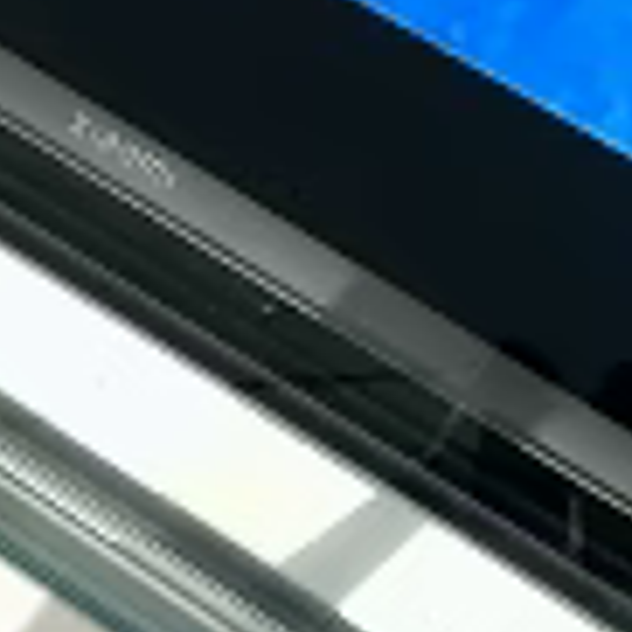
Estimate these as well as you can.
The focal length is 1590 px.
What is the distance between the camera and pixel <454, 579> in centimetres? Digits only. 29.8
Give an estimate of the distance between pixel <24, 24> and pixel <163, 322>. I need it in centimetres. Digits only. 6.2
How far off is pixel <531, 121> from whoever took this picture in centimetres? Digits only. 29.1
